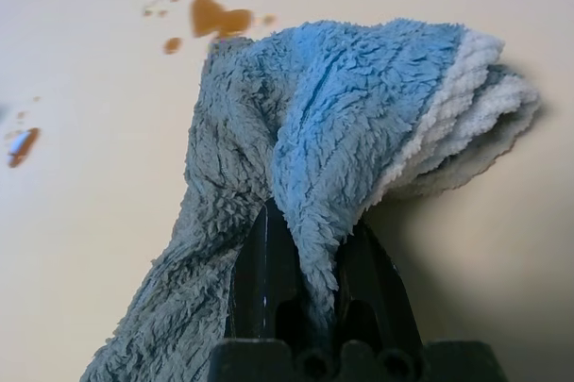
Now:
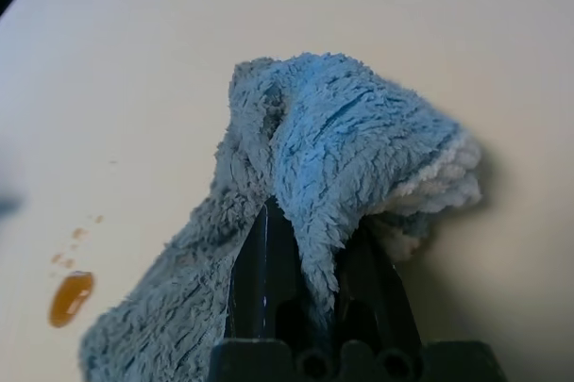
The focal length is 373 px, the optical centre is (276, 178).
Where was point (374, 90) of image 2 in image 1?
moved
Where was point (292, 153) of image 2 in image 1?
moved
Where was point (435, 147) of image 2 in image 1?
moved
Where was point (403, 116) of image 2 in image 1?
moved
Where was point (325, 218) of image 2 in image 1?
moved
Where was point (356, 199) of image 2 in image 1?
moved
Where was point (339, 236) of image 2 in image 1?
moved
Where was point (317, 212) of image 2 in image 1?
moved
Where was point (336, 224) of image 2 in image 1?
moved
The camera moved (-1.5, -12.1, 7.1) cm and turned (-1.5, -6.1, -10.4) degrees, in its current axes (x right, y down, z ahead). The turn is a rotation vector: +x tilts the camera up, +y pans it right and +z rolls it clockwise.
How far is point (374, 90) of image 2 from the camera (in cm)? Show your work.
In image 1: it moved, so can't triangulate
Depth ≈ 10.6 cm
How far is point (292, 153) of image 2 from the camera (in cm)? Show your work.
In image 1: it moved, so can't triangulate
Depth ≈ 10.6 cm
